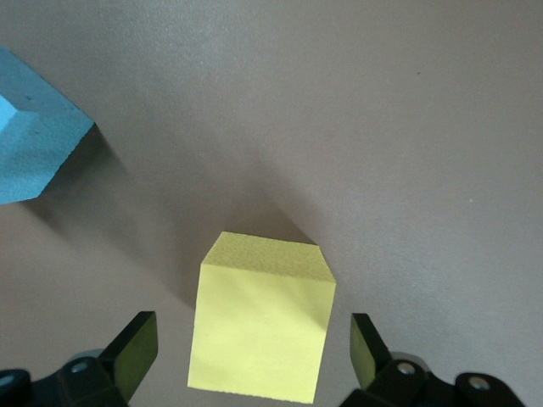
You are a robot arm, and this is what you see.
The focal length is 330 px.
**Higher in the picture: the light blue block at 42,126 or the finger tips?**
the light blue block at 42,126

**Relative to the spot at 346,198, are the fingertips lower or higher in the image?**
lower

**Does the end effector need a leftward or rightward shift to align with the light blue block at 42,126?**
left

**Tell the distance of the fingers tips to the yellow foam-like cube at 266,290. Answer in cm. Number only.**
3.2

